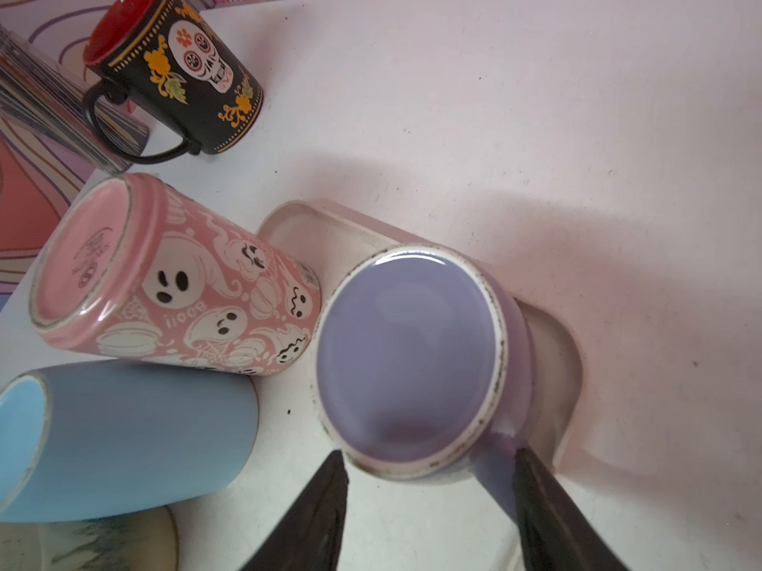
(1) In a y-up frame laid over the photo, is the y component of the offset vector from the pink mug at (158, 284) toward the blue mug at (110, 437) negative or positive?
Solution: negative
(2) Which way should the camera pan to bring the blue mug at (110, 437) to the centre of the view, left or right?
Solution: left
